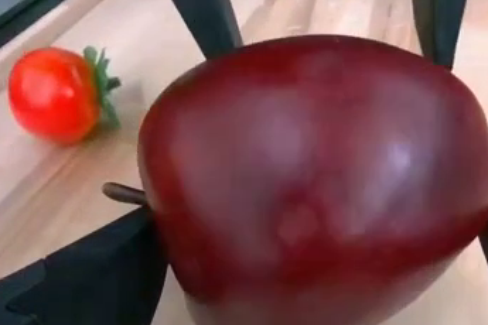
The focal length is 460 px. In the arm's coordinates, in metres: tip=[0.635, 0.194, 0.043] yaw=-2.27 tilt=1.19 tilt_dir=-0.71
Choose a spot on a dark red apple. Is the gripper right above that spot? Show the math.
Dark red apple: pixel (320, 168)
Spot straight below the gripper: (339, 225)
Error right in the picture ~ -0.007 m
Error up in the picture ~ -0.012 m (measured parallel to the ground, though from here the point appears above the landing spot)
Picture right, in the arm's axes = (cos(yaw), sin(yaw)) = (cos(-2.27), sin(-2.27)) = (-0.644, -0.765)
Picture up, in the arm's axes = (-sin(yaw), cos(yaw)) = (0.765, -0.644)
Move = error right * picture right + error up * picture up = -0.007 * (-0.644, -0.765) + (-0.012) * (0.765, -0.644) = (-0.005, 0.013) m
New position = tip + move = (0.635, 0.194) + (-0.005, 0.013) = (0.630, 0.207) m
Distance to move = sqrt((-0.005)**2 + 0.013**2) = 0.014 m
Lined up (within 0.02 m)? 0.014 < 0.02, so yes
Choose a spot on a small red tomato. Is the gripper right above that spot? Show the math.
Small red tomato: pixel (60, 81)
Spot straight below the gripper: (339, 225)
Error right in the picture ~ -0.089 m
Error up in the picture ~ 0.059 m
Picture right, in the arm's axes = (cos(yaw), sin(yaw)) = (cos(-2.27), sin(-2.27)) = (-0.644, -0.765)
Picture up, in the arm's axes = (-sin(yaw), cos(yaw)) = (0.765, -0.644)
Move = error right * picture right + error up * picture up = -0.089 * (-0.644, -0.765) + 0.059 * (0.765, -0.644) = (0.102, 0.030) m
New position = tip + move = (0.635, 0.194) + (0.102, 0.030) = (0.737, 0.224) m
Distance to move = sqrt(0.102**2 + 0.030**2) = 0.106 m
Lined up (within 0.02 m)? 0.106 >= 0.02, so no
